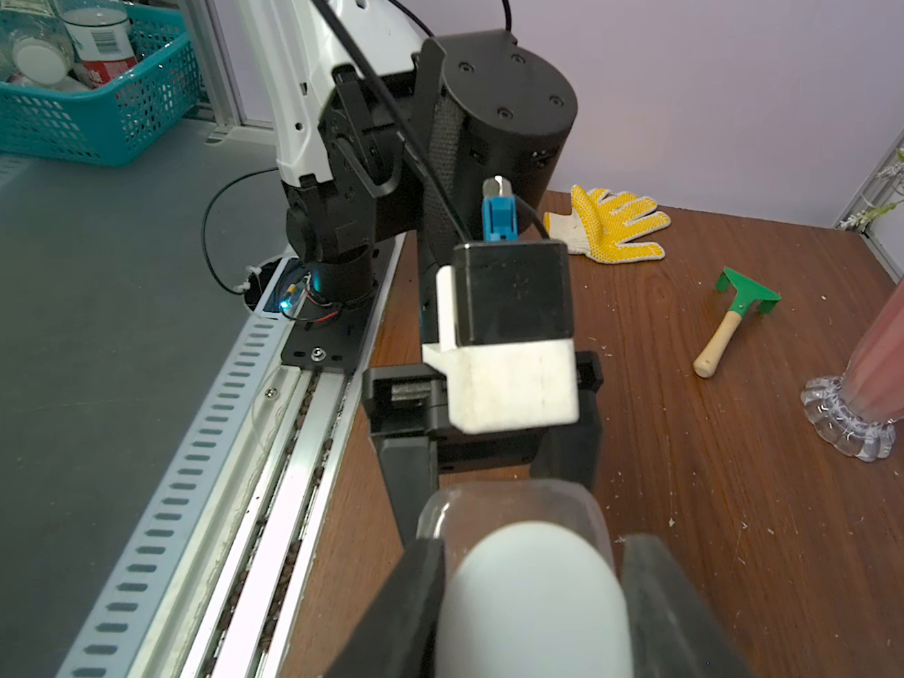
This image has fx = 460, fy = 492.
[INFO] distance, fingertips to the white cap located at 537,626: 2.1 centimetres.
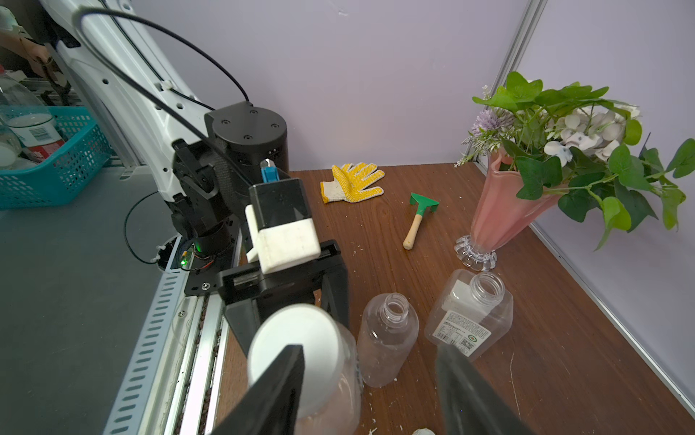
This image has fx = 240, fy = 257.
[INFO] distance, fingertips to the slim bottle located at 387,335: 20.2 centimetres.
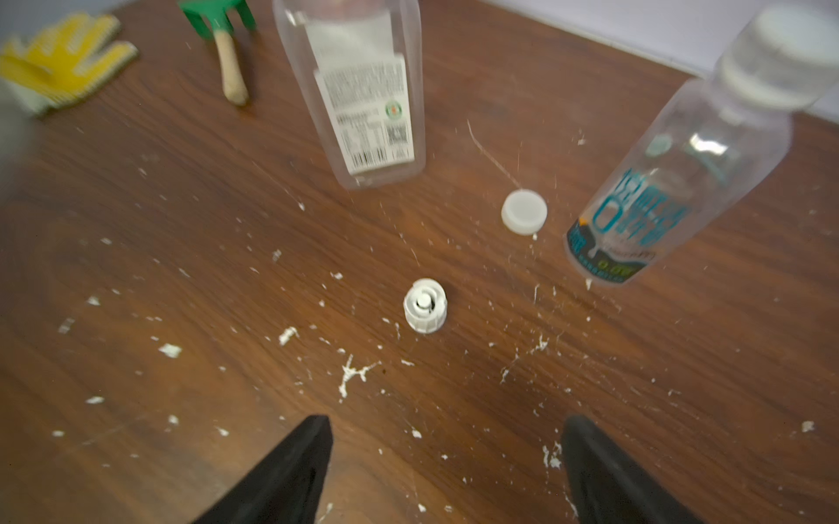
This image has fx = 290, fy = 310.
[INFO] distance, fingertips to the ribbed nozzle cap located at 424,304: 13.2 centimetres.
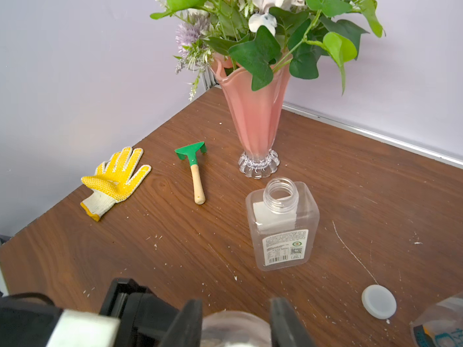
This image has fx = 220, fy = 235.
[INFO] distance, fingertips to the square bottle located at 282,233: 19.9 centimetres.
